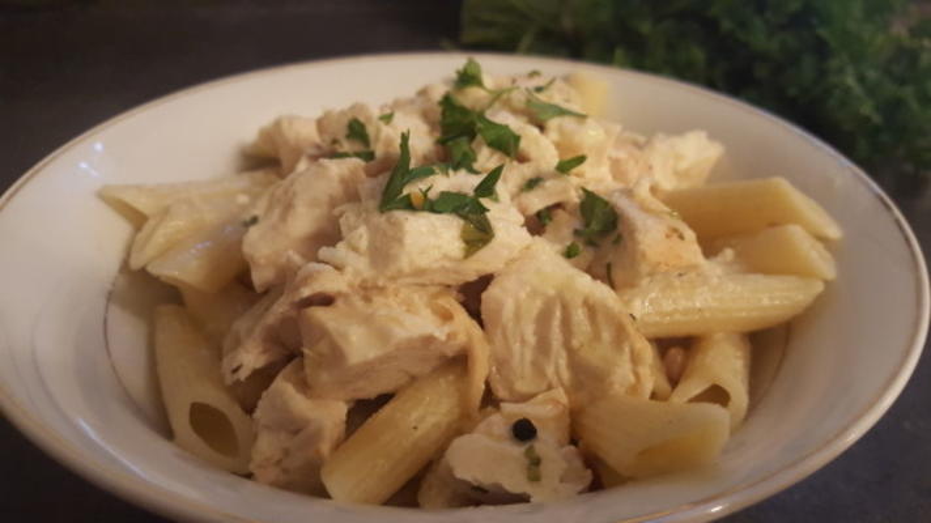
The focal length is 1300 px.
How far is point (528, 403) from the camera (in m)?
0.276
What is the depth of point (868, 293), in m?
0.295
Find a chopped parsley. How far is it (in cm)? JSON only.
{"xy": [443, 200], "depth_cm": 28.8}
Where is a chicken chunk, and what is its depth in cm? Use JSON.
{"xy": [424, 238], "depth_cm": 27.9}
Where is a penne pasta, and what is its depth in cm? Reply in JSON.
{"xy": [715, 302], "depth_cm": 29.9}
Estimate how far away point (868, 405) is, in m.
0.257
